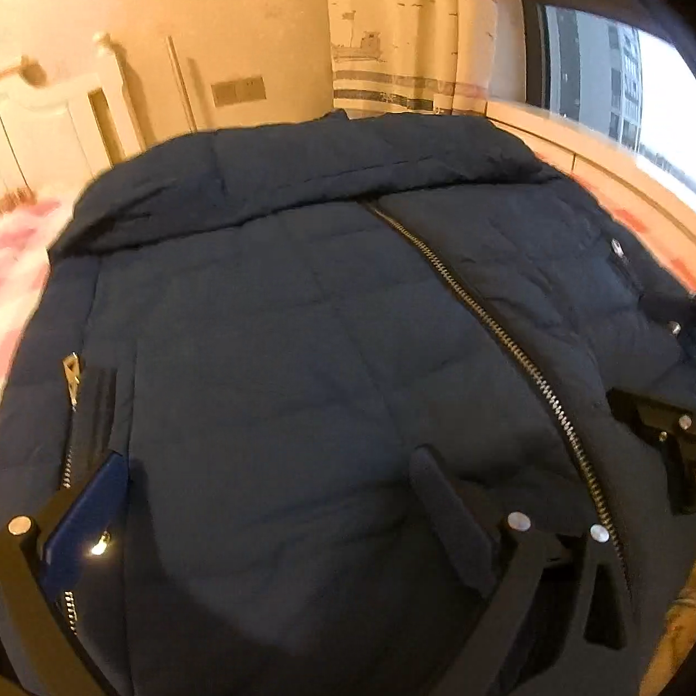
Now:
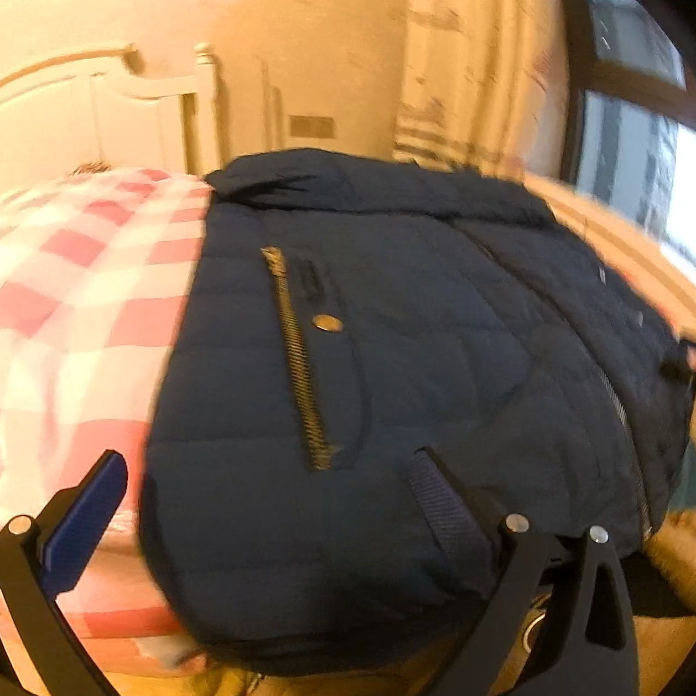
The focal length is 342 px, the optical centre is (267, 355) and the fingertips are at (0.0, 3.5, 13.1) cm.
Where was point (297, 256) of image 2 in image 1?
[102, 363]
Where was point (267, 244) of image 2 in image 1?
[75, 345]
